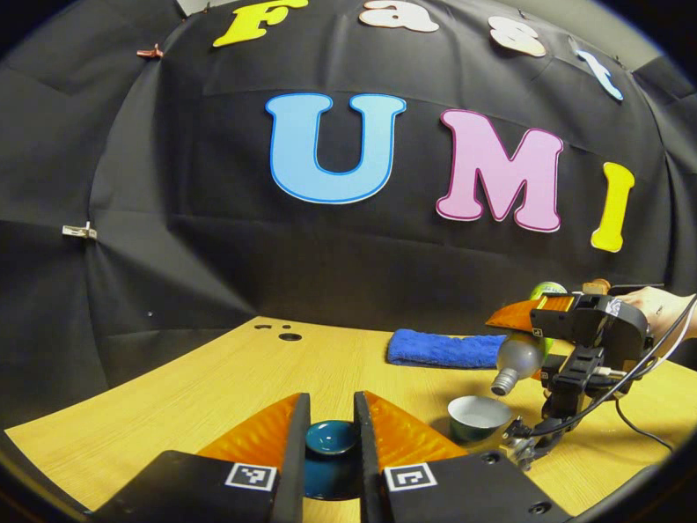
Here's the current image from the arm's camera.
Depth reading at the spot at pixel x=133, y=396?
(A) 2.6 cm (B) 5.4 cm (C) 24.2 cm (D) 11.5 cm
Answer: C
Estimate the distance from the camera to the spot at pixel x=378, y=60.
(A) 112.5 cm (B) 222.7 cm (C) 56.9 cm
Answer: C
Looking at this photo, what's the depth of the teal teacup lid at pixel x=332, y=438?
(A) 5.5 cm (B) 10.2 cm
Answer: B
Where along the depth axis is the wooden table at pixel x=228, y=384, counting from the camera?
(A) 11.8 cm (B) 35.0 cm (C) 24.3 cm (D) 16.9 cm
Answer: B
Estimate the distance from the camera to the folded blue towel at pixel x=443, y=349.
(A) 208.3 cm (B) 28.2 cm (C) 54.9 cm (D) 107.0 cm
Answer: C
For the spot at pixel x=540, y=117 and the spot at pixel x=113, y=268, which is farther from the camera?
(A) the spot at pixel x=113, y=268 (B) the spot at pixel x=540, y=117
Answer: B
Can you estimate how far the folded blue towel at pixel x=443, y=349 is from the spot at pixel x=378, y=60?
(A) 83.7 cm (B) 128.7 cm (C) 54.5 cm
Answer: A
